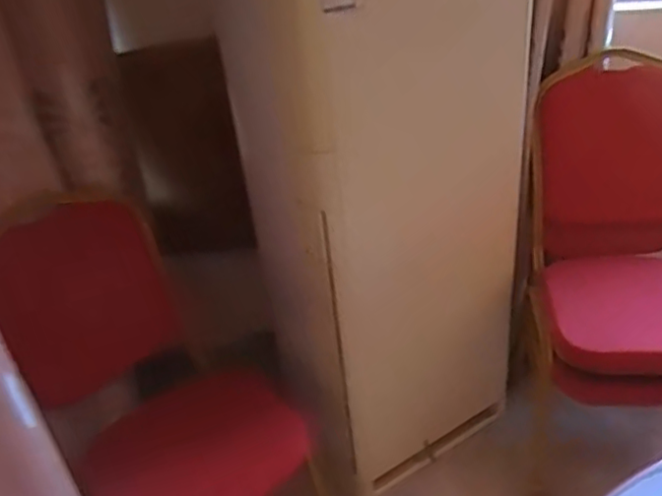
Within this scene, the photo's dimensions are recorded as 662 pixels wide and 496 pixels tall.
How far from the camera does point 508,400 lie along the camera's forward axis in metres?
1.878

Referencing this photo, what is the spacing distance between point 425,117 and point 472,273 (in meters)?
0.566

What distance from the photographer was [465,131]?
1.411m

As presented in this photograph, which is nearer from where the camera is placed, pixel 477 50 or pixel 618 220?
pixel 477 50

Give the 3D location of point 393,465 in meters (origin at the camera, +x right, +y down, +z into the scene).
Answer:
(0.183, 0.633, 1.787)

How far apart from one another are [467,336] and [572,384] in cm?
42.9

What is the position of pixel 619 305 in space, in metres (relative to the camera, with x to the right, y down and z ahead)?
(0.719, 0.144, 1.511)

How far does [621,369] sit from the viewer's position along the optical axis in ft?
4.530

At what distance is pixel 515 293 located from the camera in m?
1.742

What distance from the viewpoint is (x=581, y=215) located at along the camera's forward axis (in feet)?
5.565

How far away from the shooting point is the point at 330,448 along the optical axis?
5.501 feet

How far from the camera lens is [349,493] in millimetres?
1671

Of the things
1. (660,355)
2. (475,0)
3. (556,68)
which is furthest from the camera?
(556,68)

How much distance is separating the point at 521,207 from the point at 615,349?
441 millimetres

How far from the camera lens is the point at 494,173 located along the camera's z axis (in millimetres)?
1532

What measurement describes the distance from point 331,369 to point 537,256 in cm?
82.1

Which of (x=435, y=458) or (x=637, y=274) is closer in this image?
(x=637, y=274)

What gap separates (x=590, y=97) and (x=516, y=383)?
0.883 m

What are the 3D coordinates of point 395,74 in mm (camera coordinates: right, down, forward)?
(128, -342, 1220)

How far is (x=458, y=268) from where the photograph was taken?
1744 millimetres

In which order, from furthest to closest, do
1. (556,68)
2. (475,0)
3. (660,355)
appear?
(556,68) → (660,355) → (475,0)

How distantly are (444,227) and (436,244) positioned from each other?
5.9 centimetres

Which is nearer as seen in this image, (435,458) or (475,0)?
(475,0)
